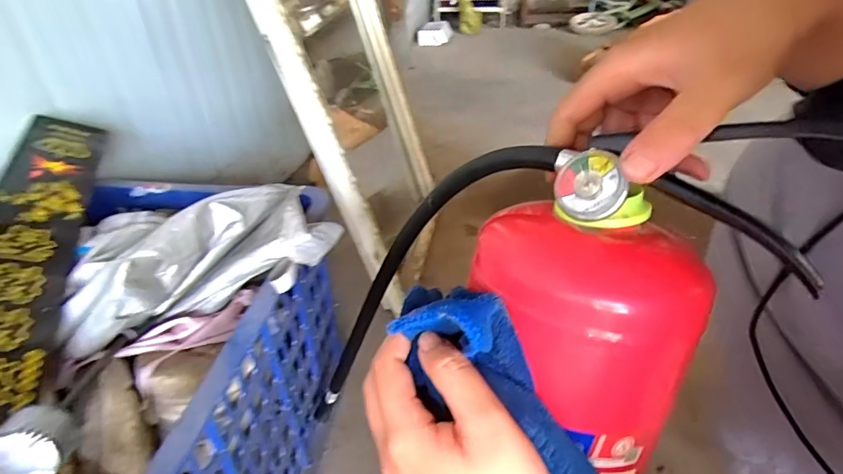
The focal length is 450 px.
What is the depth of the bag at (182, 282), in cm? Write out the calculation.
Endpoints: (58, 327), (343, 228)
True span ≈ 28.8 cm
Apparent span = √((343 - 58)² + (327 - 228)²) = 302 px
Distance = focal length · true span / apparent span = 450 · 28.8 / 302 = 42.9 cm
